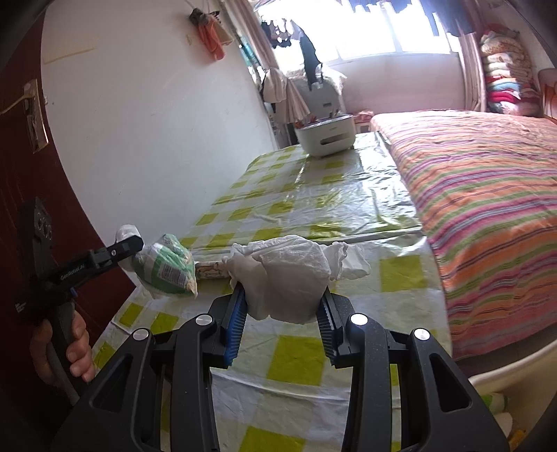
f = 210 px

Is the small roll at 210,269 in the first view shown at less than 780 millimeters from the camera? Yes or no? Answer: Yes
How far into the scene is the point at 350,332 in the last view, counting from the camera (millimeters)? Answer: Roughly 71 millimeters.
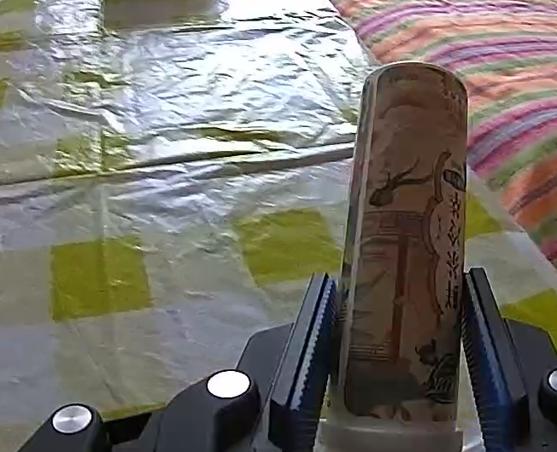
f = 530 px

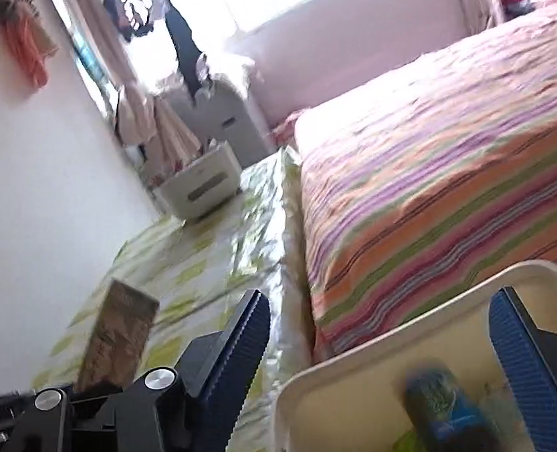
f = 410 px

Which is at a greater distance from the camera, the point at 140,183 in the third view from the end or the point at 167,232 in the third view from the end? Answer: The point at 167,232 in the third view from the end is the more distant one.
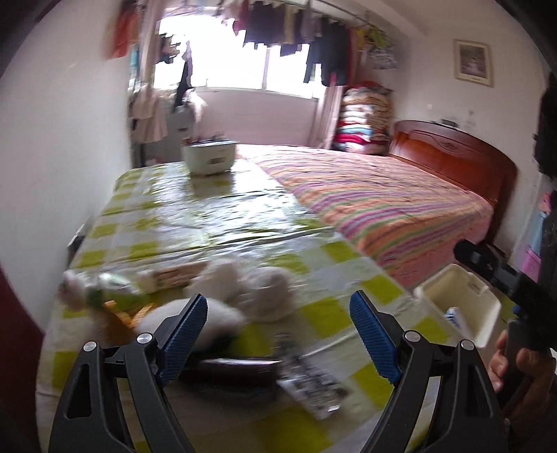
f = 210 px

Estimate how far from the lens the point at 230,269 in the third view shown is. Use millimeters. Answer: It's roughly 553 millimeters from the lens.
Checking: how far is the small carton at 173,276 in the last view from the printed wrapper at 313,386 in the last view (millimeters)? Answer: My estimate is 212 millimeters.
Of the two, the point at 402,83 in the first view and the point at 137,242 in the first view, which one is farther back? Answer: The point at 402,83 in the first view is farther.
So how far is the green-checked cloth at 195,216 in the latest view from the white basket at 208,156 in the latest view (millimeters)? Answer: Around 327 millimeters.
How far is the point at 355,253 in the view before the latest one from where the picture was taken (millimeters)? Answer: That's 419 millimeters.
